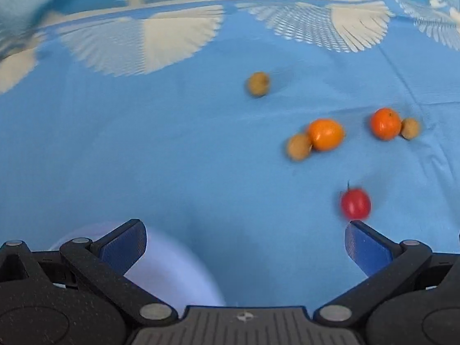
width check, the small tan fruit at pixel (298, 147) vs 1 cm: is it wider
Yes.

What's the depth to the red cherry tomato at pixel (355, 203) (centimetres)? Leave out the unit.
28.0

